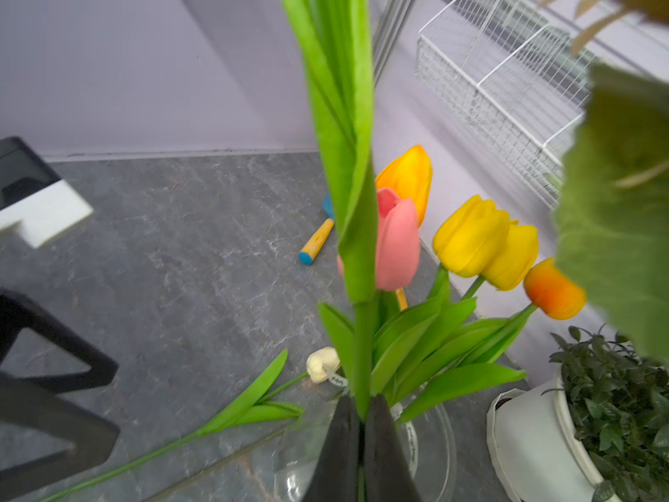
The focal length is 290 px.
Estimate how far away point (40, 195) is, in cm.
14.9
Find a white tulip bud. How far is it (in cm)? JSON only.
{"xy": [322, 361], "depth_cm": 35.9}
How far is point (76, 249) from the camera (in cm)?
35.2
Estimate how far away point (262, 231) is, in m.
0.486
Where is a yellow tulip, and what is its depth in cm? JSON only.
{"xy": [471, 238], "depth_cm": 16.3}
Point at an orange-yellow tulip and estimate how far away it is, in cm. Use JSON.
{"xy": [553, 294], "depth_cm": 17.8}
